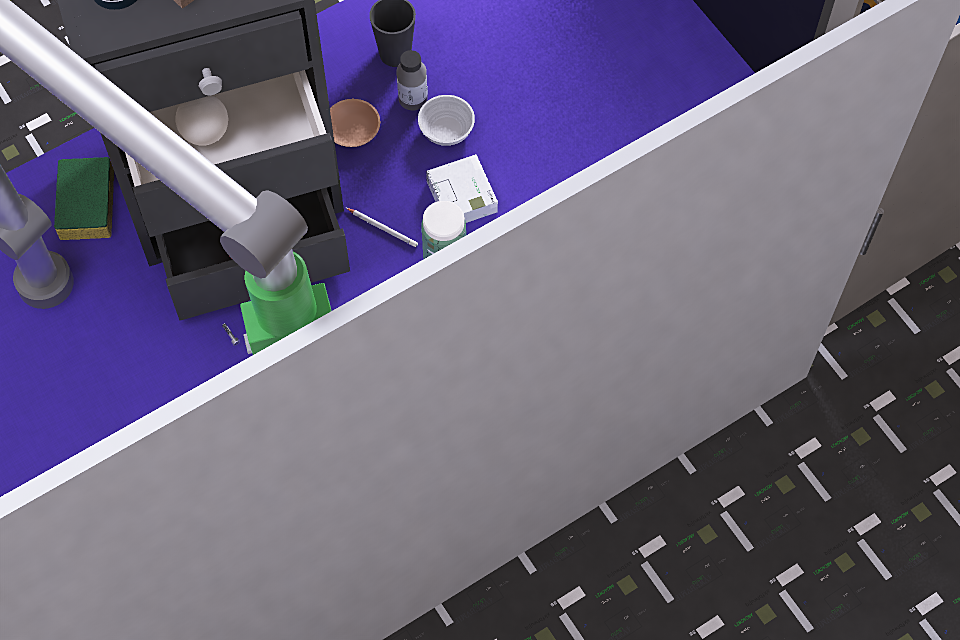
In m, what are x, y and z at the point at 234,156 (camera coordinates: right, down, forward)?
(-0.315, -0.210, 2.203)

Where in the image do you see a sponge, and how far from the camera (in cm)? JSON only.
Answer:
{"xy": [84, 198], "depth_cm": 243.5}

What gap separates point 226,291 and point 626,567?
3.020 feet

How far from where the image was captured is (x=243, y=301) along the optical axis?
7.825 ft

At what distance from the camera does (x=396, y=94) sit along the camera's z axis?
100.69 inches

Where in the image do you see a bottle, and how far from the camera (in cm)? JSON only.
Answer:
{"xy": [412, 81], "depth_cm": 247.9}

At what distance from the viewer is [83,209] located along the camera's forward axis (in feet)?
7.96

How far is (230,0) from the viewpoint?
2013 mm

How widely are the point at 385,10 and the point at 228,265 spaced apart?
0.49m

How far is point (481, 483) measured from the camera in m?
2.47

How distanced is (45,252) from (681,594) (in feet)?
3.95

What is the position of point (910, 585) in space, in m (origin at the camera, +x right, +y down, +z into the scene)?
(0.720, 0.444, 2.869)

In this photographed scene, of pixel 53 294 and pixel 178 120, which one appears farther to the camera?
pixel 53 294

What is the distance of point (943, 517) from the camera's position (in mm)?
2922

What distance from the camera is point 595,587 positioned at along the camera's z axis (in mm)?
2867

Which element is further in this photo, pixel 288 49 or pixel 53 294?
pixel 53 294

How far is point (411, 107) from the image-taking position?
253.8 cm

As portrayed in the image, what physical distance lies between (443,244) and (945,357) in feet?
3.81
